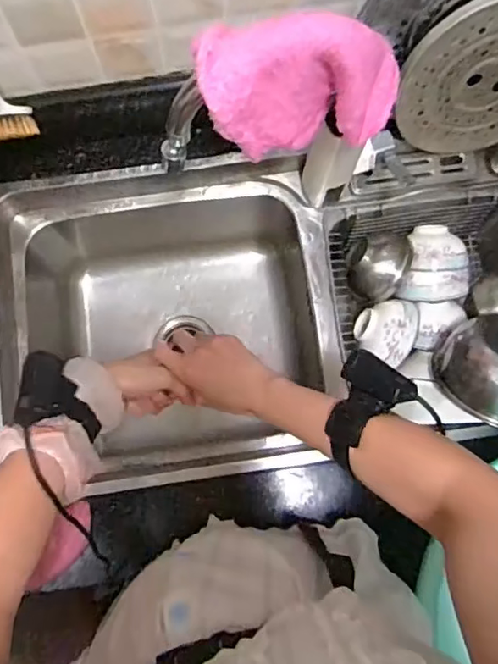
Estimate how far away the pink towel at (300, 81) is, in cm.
50.0
